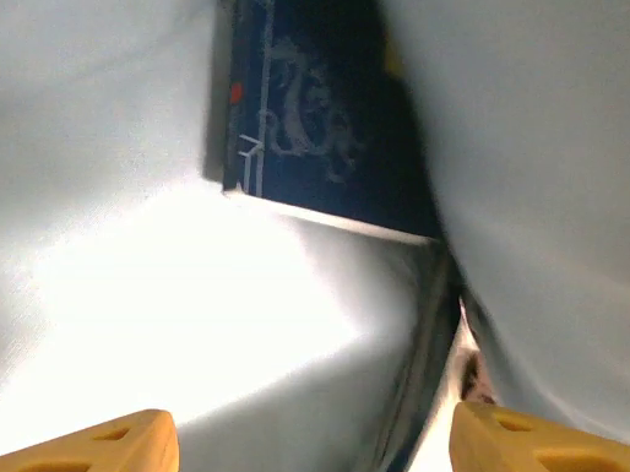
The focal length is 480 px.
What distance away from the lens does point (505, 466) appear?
6.8 centimetres

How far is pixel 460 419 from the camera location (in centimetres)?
8.7

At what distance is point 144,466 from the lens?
0.252 ft

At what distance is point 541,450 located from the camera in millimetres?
70

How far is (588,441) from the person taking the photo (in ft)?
0.236
